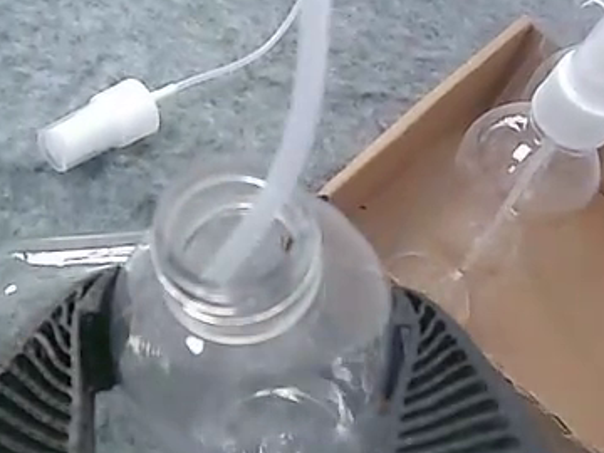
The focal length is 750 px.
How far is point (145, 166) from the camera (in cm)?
29.1
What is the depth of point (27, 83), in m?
0.30
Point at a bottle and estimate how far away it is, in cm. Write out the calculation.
Position in the image: (250, 371)
Endpoints: (114, 327), (377, 379)
Size in the image = √((377 - 114)² + (379 - 327)²) = 268 px
True size ≈ 4.1 cm
Distance = focal length × true size / size in the image = 750 × 4.1 / 268 = 11.5 cm
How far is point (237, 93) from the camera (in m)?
0.33
